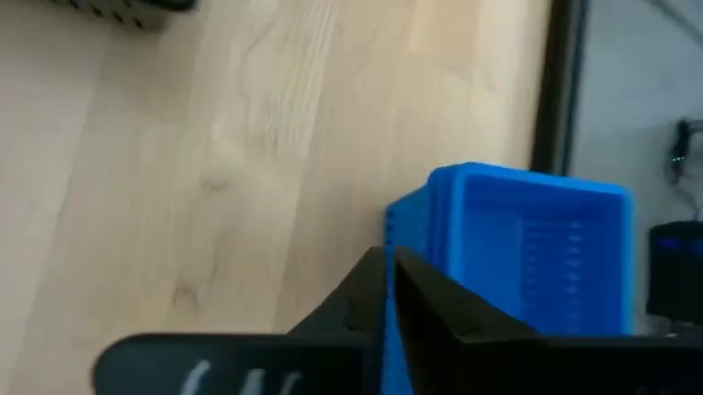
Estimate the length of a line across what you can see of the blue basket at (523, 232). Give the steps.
Physical size ≈ 12.5 cm
Opposite edges: (386, 228), (631, 267)
Size in pixels = sqrt((631 - 386)^2 + (267 - 228)^2) = 248 px
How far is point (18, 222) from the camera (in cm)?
13.1
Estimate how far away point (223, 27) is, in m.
0.16
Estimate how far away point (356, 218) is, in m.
0.19
